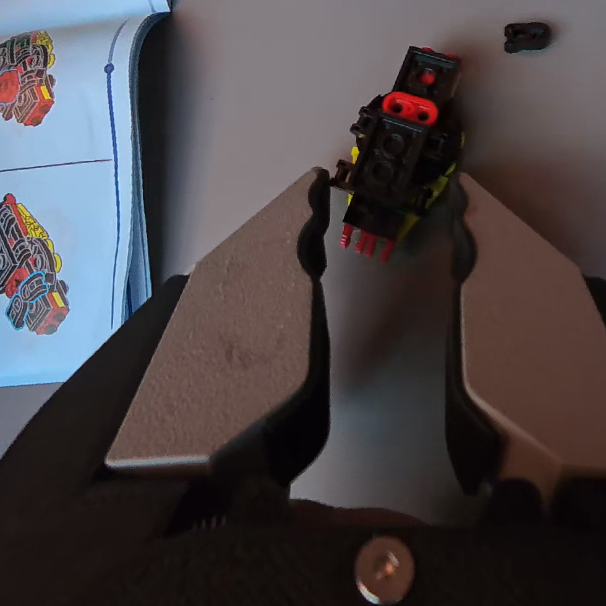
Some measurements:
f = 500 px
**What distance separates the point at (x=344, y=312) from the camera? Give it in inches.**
6.0 inches

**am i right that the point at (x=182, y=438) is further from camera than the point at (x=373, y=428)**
no

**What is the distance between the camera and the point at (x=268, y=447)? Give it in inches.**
2.9 inches

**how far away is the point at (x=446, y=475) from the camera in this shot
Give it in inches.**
5.5 inches

